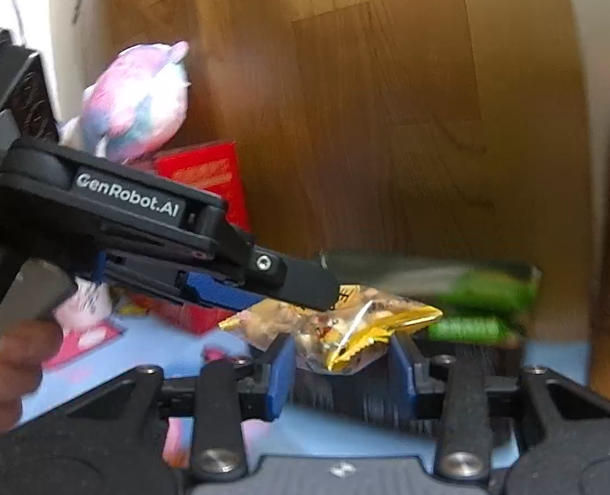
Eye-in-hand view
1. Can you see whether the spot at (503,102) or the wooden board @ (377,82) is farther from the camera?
the wooden board @ (377,82)
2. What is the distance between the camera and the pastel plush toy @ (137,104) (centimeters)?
41.9cm
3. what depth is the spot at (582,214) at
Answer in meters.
0.297m
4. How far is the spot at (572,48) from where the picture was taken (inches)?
9.4in
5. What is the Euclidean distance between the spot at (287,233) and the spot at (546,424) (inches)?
17.1in
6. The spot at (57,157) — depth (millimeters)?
116mm
